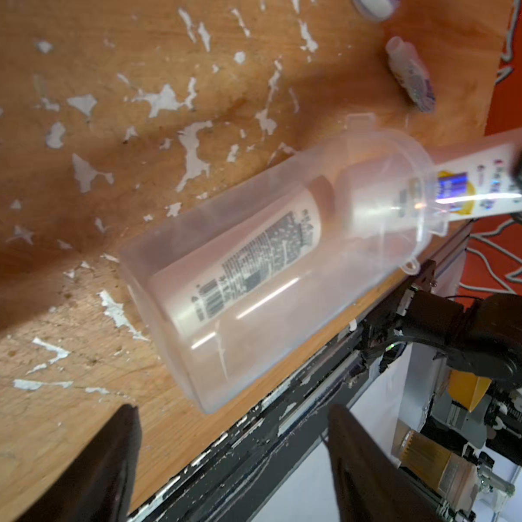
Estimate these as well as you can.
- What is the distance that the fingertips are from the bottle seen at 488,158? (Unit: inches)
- about 6.9 in
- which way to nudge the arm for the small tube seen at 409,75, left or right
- right
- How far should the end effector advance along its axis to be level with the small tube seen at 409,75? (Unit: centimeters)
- about 21.5 cm
